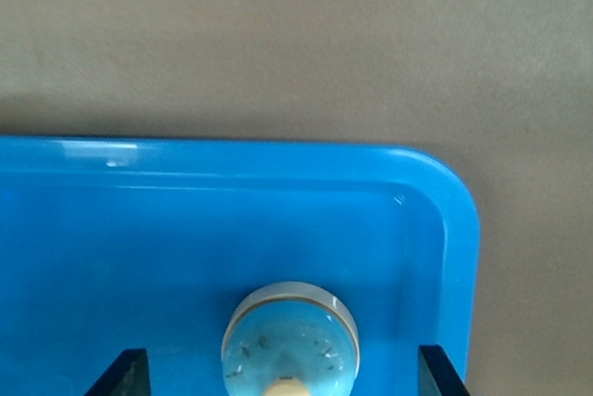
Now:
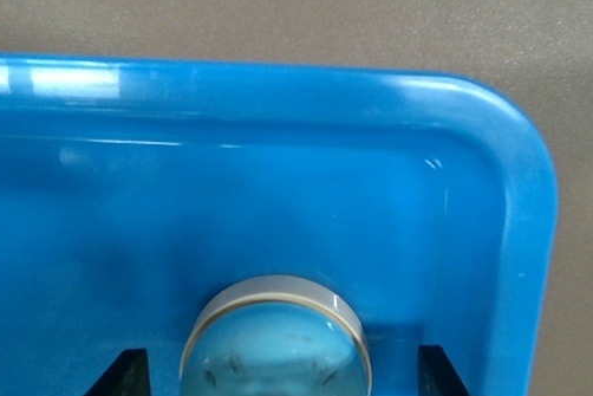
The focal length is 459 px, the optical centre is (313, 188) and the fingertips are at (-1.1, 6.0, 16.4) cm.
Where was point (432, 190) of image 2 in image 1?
[398, 219]
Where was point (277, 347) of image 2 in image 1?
[290, 331]
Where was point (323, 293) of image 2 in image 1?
[321, 294]
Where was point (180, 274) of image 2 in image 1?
[219, 281]
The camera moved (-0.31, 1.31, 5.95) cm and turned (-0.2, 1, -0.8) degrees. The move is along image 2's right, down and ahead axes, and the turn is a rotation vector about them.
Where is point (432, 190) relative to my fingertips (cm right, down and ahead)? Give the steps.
Match in image 1: (398, 219)
Lens distortion: small
Corrected for the turn = (398, 219) rotated by (0.2, -1, 0.8) degrees = (389, 218)
Disparity in x = 389 - 432 = -43 px
Pixels from centre = 389 - 313 = 76 px
Depth = (focal length * move right - pixels from centre * move ahead) / disparity = (459 * (-0.31) - 76 * 5.95) / (-43) = (-142.29 - 452.2) / (-43) = -594.49 / (-43) = 13.8 cm
Right of the camera = (x - centre x) * depth / focal length = (432 - 313) * 13.8 / 459 = 3.6 cm
Down from the camera = (y - centre y) * depth / focal length = (190 - 188) * 13.8 / 459 = 0.1 cm
Offset = (right, down, depth) - fingertips = (3.6, 0.1, 13.8) - (-1.1, 6.0, 16.4) = (4.7, -5.9, -2.6) cm
Between the fingers? no
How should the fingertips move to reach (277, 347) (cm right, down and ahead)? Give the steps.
Match in image 1: (290, 331)
Lens distortion: small
Corrected for the turn = (290, 331) rotated by (0.2, -1, 0.8) degrees = (280, 329)
Disparity in y = 329 - 347 = -18 px
Pixels from centre = 329 - 188 = 141 px
Depth = (focal length * move down - pixels from centre * move ahead) / disparity = (459 * 1.31 - 141 * 5.95) / (-18) = (601.29 - 838.95) / (-18) = -237.66 / (-18) = 13.2 cm
Right of the camera = (x - centre x) * depth / focal length = (277 - 313) * 13.2 / 459 = -1.0 cm
Down from the camera = (y - centre y) * depth / focal length = (347 - 188) * 13.2 / 459 = 4.6 cm
Offset = (right, down, depth) - fingertips = (-1.0, 4.6, 13.2) - (-1.1, 6.0, 16.4) = (0.1, -1.4, -3.2) cm
Between the fingers? maybe
